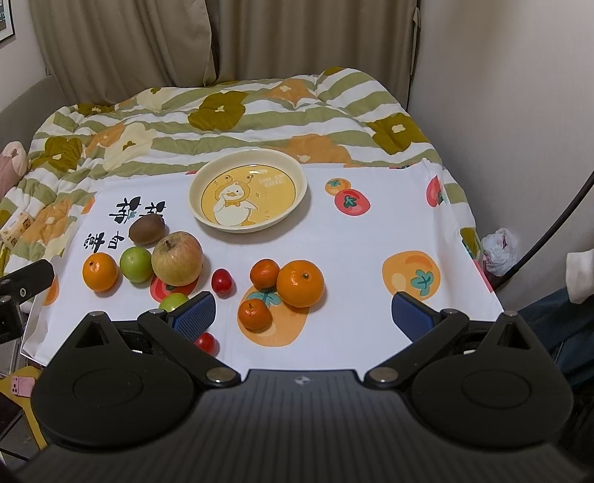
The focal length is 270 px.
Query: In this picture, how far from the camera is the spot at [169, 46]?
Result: About 1034 mm.
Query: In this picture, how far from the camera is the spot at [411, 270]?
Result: About 367 mm.
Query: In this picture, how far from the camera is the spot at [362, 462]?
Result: About 32 mm.
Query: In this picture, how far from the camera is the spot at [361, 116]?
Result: About 1023 mm.
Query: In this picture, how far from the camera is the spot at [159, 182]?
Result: About 503 mm.
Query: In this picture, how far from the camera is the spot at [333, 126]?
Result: About 886 mm.
